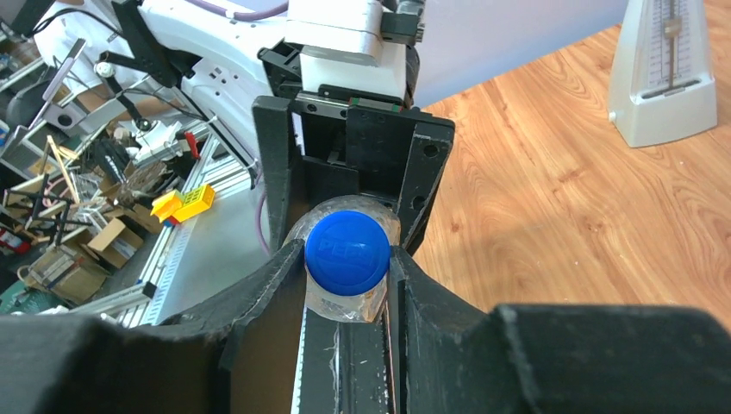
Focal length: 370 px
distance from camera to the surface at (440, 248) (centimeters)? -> 52.1 cm, roughly.
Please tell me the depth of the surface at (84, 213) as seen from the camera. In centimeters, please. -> It's 272.3 cm away.
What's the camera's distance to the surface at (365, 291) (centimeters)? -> Approximately 13.2 cm.
